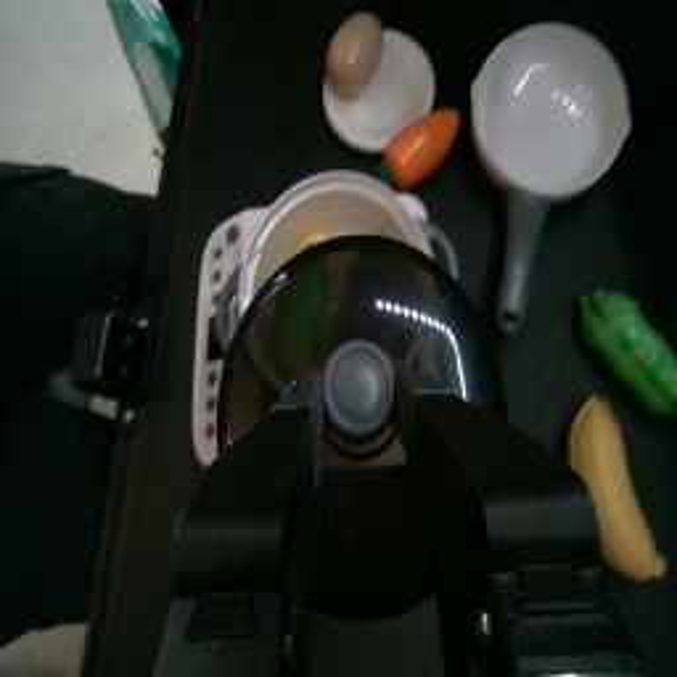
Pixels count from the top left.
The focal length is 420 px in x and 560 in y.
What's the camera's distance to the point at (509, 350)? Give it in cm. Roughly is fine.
Roughly 35 cm.
